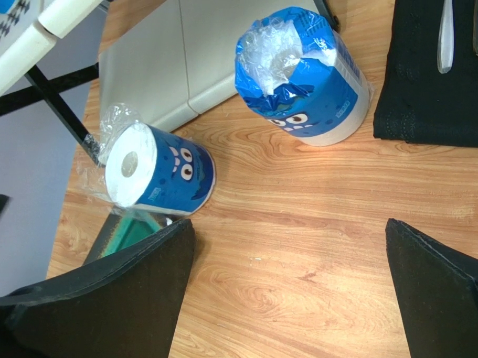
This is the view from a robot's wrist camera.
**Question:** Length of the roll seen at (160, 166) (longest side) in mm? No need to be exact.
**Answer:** 146 mm

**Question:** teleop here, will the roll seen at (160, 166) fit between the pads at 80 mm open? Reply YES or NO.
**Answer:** NO

